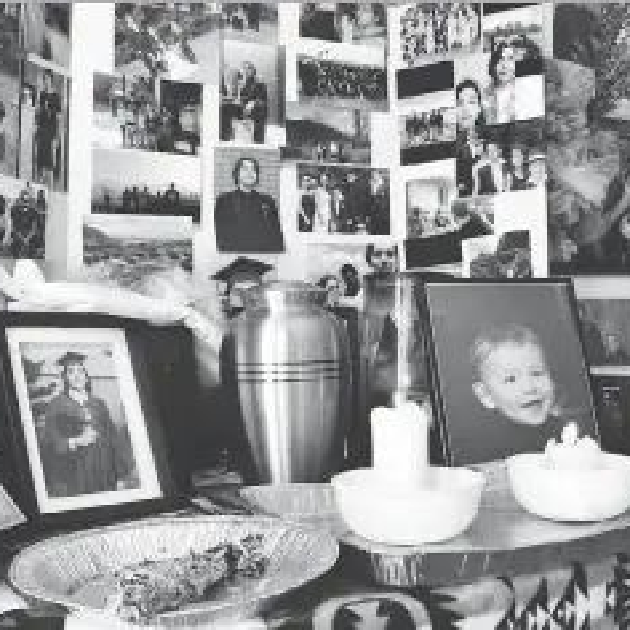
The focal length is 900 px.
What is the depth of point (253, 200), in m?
1.148
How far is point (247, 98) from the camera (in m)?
1.161
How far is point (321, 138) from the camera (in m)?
1.217
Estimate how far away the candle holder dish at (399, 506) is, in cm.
68.9
